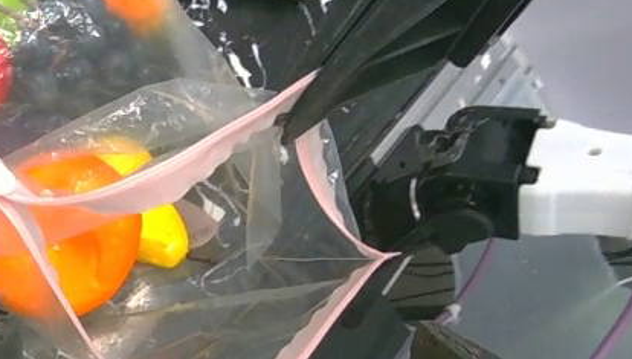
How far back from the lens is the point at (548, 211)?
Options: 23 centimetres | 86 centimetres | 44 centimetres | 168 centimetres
44 centimetres
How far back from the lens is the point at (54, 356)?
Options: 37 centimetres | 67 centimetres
37 centimetres
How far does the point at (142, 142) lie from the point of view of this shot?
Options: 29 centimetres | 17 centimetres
29 centimetres
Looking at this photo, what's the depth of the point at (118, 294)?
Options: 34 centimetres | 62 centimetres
34 centimetres
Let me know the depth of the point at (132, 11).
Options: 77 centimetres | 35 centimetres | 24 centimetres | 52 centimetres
35 centimetres
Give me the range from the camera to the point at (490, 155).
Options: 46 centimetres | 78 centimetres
46 centimetres
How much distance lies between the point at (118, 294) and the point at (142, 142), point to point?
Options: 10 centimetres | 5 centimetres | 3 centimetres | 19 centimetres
10 centimetres
